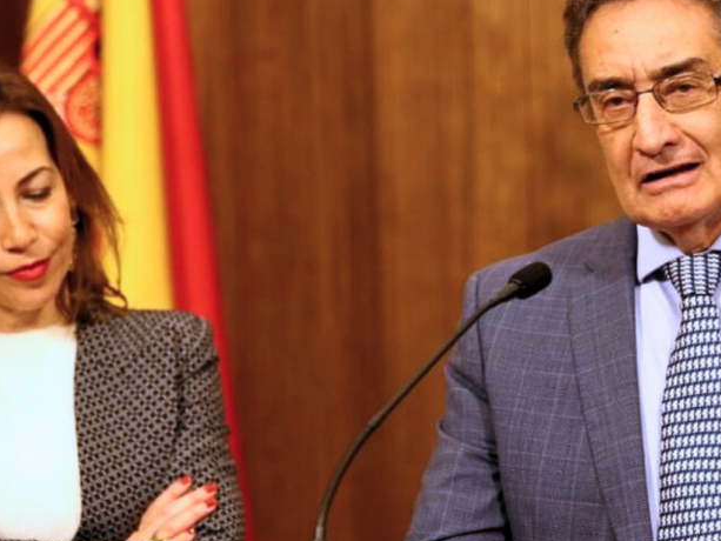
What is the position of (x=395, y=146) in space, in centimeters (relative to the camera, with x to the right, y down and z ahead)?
(9, -30, 822)

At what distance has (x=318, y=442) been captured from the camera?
8.41m

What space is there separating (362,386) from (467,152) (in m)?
0.66

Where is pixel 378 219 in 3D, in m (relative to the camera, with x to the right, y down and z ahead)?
(0.04, -0.13, 8.30)

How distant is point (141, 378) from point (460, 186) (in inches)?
98.4

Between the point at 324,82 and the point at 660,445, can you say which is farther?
the point at 324,82

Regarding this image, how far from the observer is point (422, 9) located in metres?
8.12

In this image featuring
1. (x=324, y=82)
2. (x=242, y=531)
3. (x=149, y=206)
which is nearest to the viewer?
(x=242, y=531)

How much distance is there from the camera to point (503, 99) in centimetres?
809

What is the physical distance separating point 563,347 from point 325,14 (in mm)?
3225

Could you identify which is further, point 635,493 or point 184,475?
point 184,475

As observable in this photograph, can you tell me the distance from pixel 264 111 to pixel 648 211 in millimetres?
3513

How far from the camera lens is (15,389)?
5.76 m

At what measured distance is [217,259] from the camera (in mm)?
7841

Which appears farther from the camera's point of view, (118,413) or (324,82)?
(324,82)

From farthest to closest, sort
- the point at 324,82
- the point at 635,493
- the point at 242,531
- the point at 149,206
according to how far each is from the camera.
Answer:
the point at 324,82 > the point at 149,206 > the point at 242,531 > the point at 635,493

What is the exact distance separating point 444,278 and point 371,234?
0.71 feet

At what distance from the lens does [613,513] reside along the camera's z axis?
4.79 meters

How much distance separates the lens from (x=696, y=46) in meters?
4.85

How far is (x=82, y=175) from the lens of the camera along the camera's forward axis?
599 centimetres

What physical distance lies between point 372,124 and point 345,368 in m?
0.62

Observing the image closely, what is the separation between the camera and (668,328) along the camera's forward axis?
502 centimetres

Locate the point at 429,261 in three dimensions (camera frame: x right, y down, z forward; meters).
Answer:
(0.17, -0.02, 8.25)
